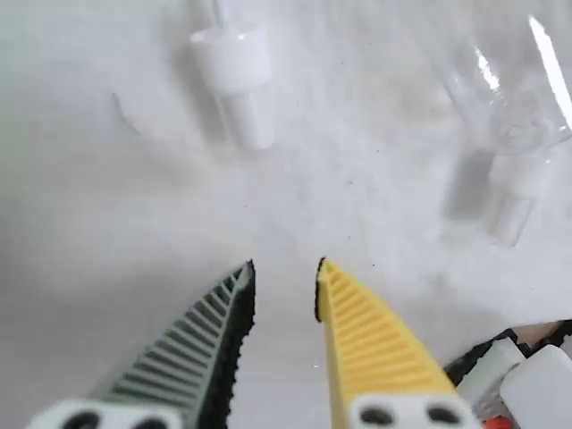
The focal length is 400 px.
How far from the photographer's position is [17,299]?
0.167 m

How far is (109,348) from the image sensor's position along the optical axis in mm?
189

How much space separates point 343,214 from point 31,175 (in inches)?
4.89

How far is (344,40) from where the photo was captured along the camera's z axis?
0.485 feet

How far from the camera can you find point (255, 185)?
0.551ft

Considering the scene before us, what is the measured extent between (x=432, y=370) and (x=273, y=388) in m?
0.155

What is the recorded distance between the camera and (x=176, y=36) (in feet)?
0.448

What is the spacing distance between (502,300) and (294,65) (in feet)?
0.587

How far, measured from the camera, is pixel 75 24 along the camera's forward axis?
12.9 centimetres

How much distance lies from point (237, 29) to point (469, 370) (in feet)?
0.746

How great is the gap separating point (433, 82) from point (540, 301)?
158 mm

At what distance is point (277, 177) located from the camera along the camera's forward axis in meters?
0.168

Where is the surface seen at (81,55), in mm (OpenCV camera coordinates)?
(-67, -53, 134)

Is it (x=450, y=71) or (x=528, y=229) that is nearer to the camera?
(x=450, y=71)

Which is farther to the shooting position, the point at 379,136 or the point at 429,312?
the point at 429,312

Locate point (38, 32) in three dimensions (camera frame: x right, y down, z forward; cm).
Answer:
(-7.8, -5.8, 12.8)

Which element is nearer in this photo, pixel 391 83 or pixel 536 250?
pixel 391 83

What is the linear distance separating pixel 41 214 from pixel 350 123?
12.5 centimetres

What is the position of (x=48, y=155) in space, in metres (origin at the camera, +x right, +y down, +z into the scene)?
(-0.085, -0.021, 0.146)

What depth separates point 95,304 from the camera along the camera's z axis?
0.177 metres

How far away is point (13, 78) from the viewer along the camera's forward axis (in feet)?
0.436
